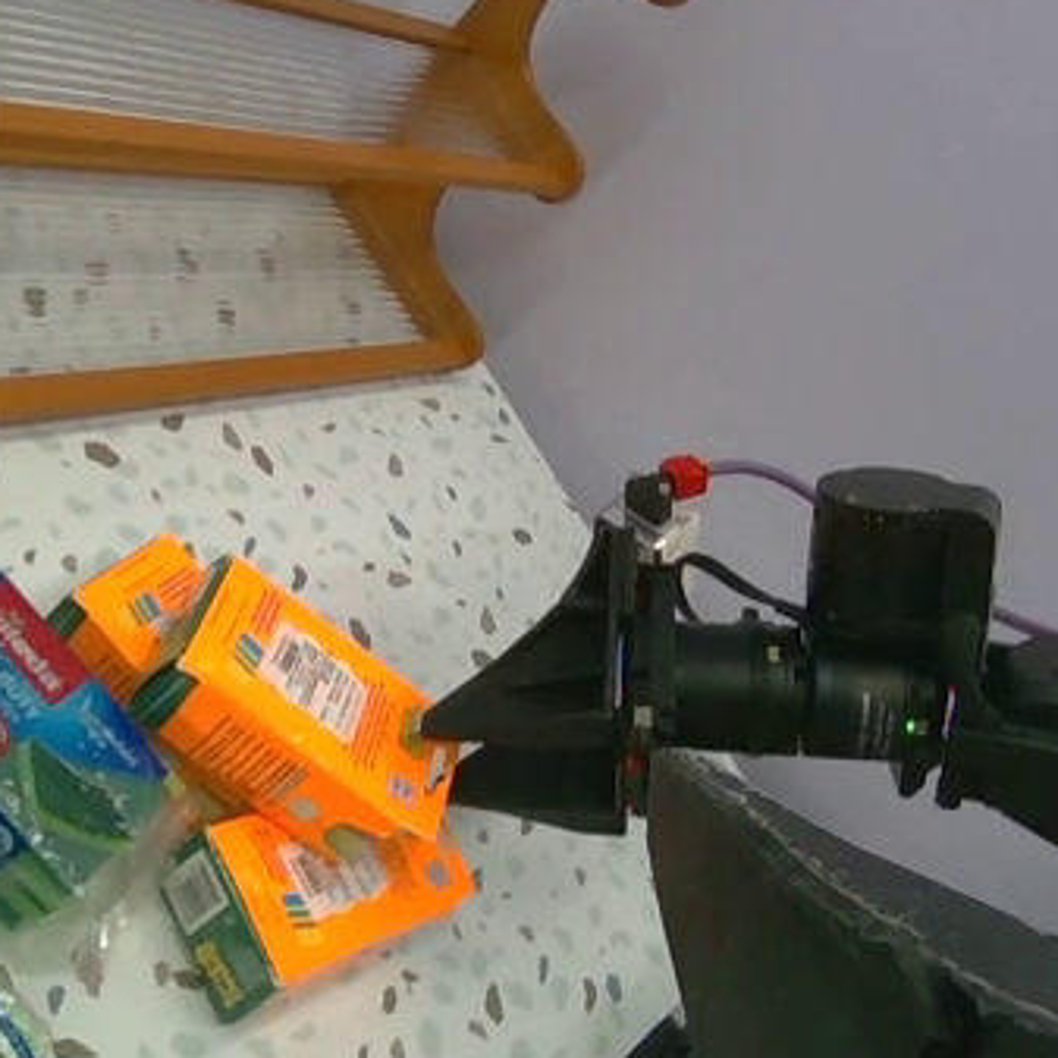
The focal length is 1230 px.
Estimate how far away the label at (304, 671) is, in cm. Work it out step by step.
True size ≈ 4.8 cm
Opposite edges: (270, 645), (359, 714)
Size in the image = √((359 - 270)² + (714 - 645)²) = 113 px
Depth = focal length · true size / size in the image = 1230 · 4.8 / 113 = 52.2 cm
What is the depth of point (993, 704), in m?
0.460
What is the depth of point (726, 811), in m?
0.120
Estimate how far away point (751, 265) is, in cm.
84.6
